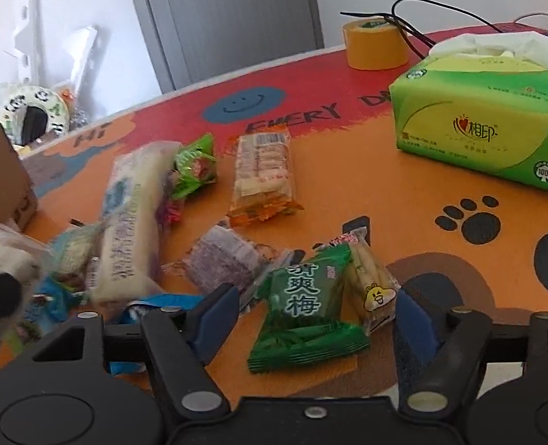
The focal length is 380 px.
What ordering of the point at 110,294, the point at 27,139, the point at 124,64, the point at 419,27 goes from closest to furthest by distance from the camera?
the point at 110,294
the point at 419,27
the point at 27,139
the point at 124,64

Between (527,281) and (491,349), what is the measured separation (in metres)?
0.121

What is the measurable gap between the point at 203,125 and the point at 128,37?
1.605 meters

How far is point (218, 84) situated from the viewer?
504 mm

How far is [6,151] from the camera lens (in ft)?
0.977

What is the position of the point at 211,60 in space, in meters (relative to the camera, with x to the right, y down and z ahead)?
(-0.332, -0.814, 1.820)

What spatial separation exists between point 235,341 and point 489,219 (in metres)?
0.163

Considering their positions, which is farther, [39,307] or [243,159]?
[243,159]

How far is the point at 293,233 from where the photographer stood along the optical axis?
24.1cm

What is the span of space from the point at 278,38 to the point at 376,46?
5.250 ft

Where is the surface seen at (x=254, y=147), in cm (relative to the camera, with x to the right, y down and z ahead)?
(-1.5, -5.6, 28.7)

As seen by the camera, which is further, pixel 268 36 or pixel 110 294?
pixel 268 36

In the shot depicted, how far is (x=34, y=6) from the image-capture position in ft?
4.516

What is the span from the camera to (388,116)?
33.2 centimetres

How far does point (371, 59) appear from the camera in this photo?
1.376ft

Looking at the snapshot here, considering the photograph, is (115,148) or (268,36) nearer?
(115,148)

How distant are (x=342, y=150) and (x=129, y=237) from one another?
0.582 feet

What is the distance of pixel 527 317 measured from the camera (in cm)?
15.4

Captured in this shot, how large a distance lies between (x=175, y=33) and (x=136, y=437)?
6.402 feet

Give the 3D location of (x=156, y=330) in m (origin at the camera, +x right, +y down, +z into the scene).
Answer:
(-0.028, 0.025, 0.086)

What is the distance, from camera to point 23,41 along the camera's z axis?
4.589 feet

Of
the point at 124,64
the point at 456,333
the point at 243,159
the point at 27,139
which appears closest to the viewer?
the point at 456,333

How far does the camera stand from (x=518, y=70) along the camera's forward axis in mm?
195
